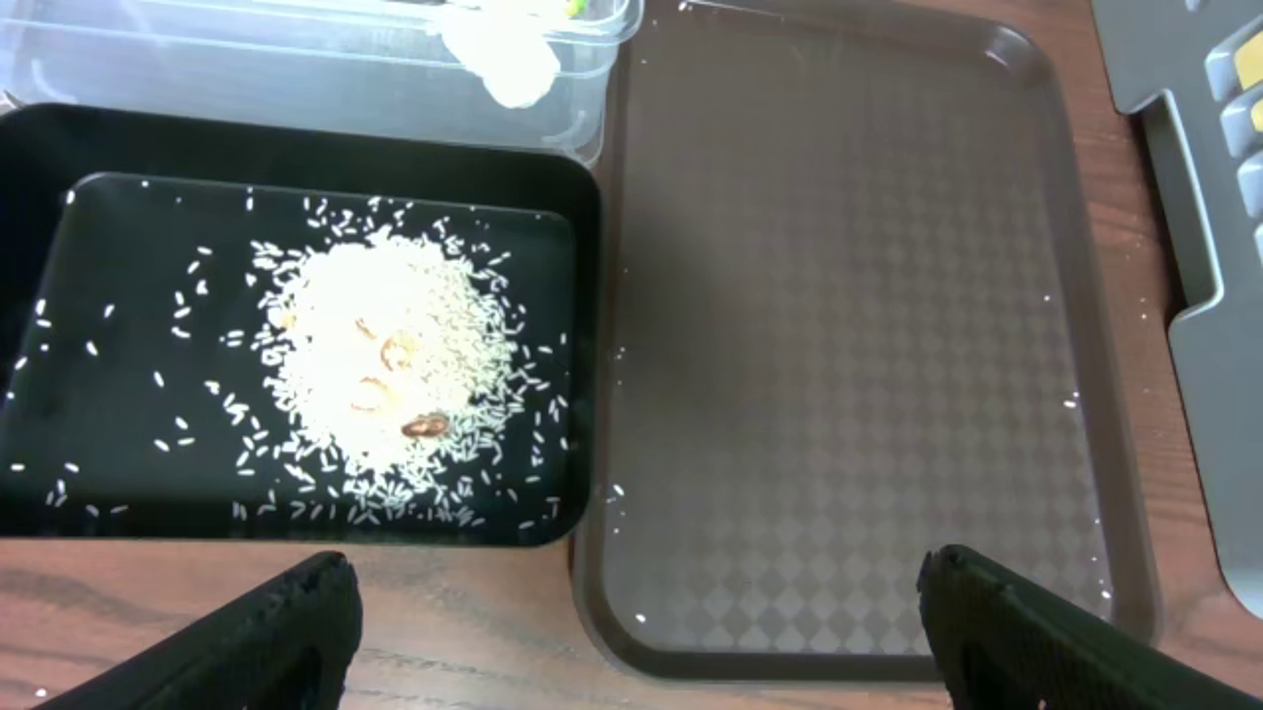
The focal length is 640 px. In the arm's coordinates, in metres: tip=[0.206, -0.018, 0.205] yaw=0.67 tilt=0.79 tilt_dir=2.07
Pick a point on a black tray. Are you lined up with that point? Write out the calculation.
Black tray: at (81, 178)
Going straight down, the gripper lands at: (552, 572)
Gap right in the picture ≈ -0.242 m
Gap up in the picture ≈ 0.182 m
Picture right, in the arm's axes = (cos(yaw), sin(yaw)) = (cos(0.67), sin(0.67)) = (0.784, 0.621)
Picture up, in the arm's axes = (-sin(yaw), cos(yaw)) = (-0.621, 0.784)
Move = gap right × picture right + gap up × picture up = -0.242 × (0.784, 0.621) + 0.182 × (-0.621, 0.784) = (-0.303, -0.008) m
Target = tip + move = (0.206, -0.018) + (-0.303, -0.008) = (-0.097, -0.026) m
Length of the move = √((-0.303)² + (-0.008)²) = 0.303 m
Lined up (within 0.02 m)? 0.303 ≥ 0.02, so no
